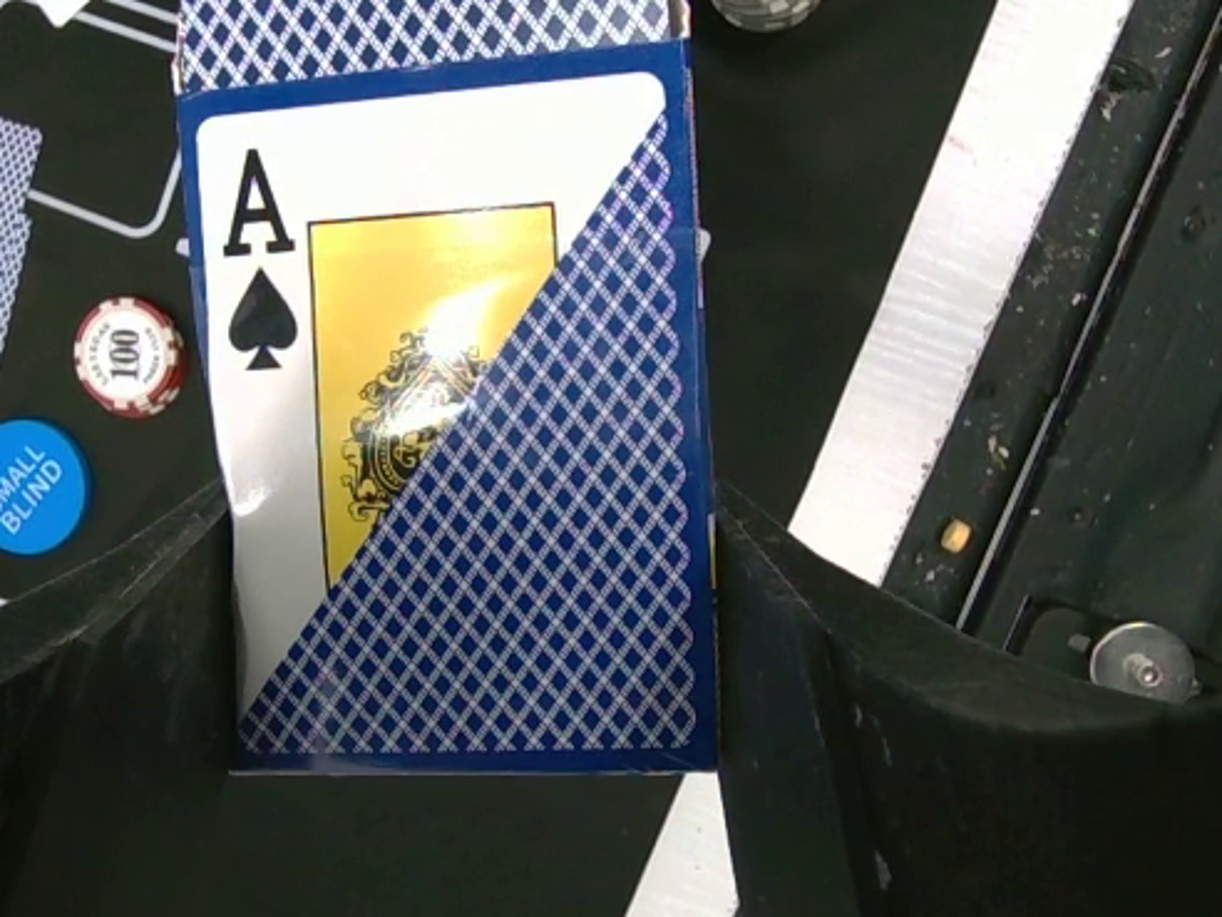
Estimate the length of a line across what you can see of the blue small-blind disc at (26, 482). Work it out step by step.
True size ≈ 5.1 cm
Opposite edges: (26, 421), (26, 555)
Size in the image = 555 - 421 = 134 px
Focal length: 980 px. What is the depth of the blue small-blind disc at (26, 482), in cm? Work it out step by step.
Depth = focal length · true size / size in the image = 980 · 5.1 / 134 = 37.3 cm
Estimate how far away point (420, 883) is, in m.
0.349
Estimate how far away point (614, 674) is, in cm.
12.0
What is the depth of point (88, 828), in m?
0.082
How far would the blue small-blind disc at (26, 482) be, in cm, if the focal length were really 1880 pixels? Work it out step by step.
Depth = focal length · true size / size in the image = 1880 · 5.1 / 134 = 71.6 cm
